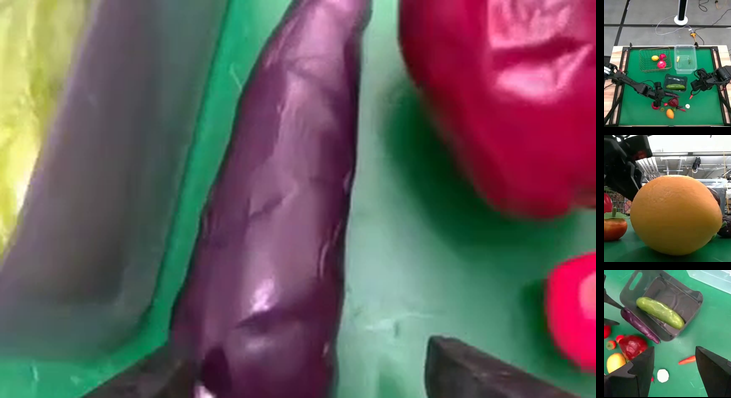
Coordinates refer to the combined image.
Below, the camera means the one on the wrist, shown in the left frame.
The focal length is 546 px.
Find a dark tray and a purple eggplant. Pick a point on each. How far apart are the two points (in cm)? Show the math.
Dark tray: pixel (84, 208), depth: about 10.1 cm
Purple eggplant: pixel (276, 259), depth: about 11.7 cm
Offset in the image plane: about 3.7 cm
Depth offset = 11.7 - 10.1 = 1.6 cm
Distance = sqrt(offset in the image plane^2 + depth offset^2) = sqrt(3.7^2 + 1.6^2) = 4.0 cm
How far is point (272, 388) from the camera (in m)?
0.11
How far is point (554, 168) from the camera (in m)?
0.11
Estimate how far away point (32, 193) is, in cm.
8.1
